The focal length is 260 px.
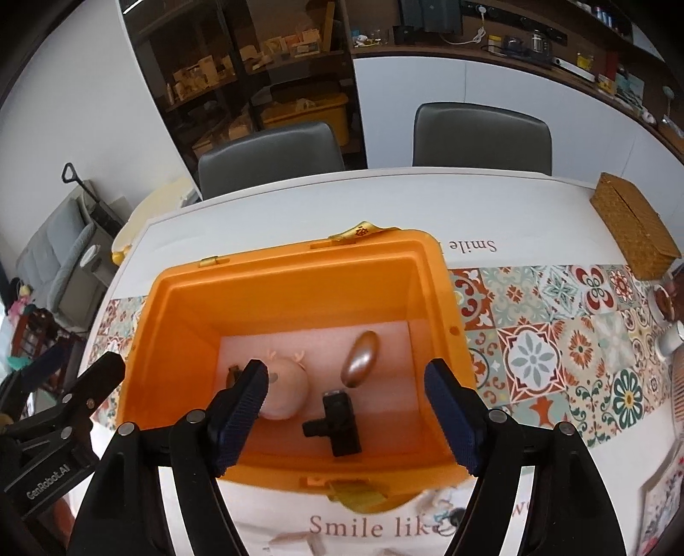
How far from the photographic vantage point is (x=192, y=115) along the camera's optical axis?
0.882 meters

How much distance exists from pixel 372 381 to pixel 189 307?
231 mm

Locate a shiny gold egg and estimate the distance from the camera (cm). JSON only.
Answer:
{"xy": [361, 359], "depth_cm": 25.8}

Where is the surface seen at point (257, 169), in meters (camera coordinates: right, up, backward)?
(-0.216, 0.306, -0.568)

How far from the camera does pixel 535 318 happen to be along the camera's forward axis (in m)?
0.300

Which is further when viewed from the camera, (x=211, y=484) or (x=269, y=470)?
(x=269, y=470)

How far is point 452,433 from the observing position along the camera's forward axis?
0.080 meters

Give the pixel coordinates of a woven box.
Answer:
(633,231)

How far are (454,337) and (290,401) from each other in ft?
0.589

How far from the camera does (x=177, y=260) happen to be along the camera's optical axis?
19.06 inches

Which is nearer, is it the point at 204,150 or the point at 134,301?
the point at 134,301

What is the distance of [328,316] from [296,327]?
48 mm

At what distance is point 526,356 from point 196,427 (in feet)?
1.152

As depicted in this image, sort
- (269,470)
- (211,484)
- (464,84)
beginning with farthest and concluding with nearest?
1. (464,84)
2. (269,470)
3. (211,484)

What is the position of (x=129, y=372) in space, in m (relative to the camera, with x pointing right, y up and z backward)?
(-0.206, -0.074, -0.180)

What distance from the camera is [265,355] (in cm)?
32.1

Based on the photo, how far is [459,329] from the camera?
16.3 centimetres

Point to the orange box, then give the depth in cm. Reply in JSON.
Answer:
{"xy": [299, 274], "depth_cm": 23.7}

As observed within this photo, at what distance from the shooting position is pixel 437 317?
179 mm

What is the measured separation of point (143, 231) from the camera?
60.3cm

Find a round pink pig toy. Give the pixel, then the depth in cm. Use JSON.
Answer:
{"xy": [287, 394], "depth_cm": 25.6}

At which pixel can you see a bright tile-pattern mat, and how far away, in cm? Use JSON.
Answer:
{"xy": [547, 342], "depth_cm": 27.7}
